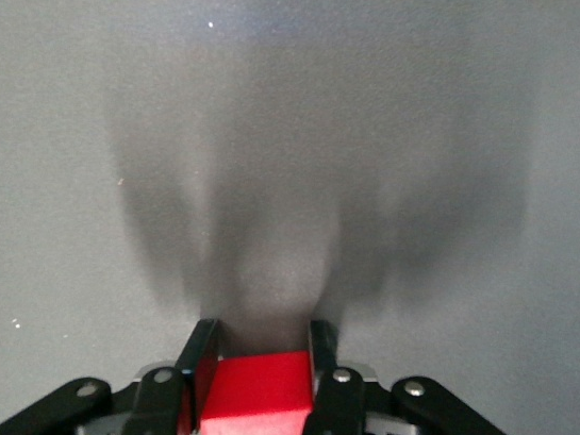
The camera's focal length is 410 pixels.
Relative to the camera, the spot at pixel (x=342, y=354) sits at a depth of 0.161 m.
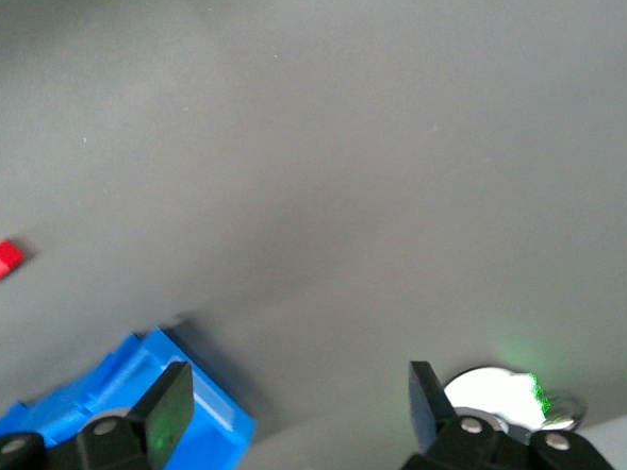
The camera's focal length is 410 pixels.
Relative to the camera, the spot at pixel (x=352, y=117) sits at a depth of 0.531 m.
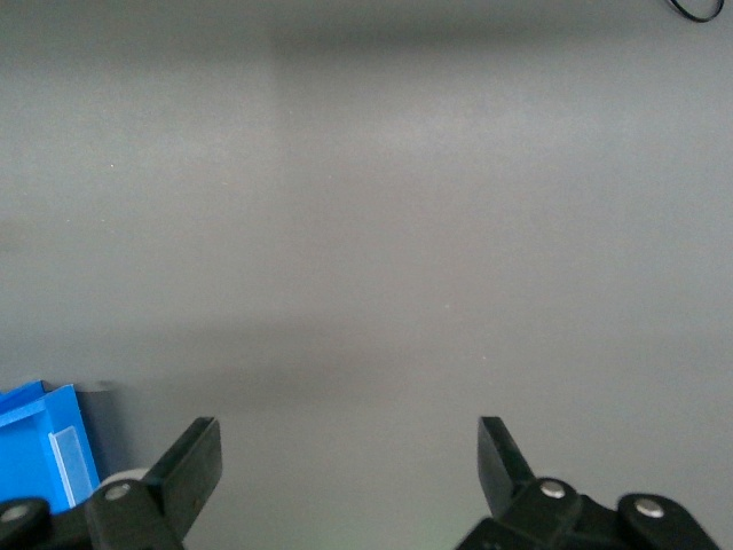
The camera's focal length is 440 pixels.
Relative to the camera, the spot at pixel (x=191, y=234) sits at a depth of 0.562 m.
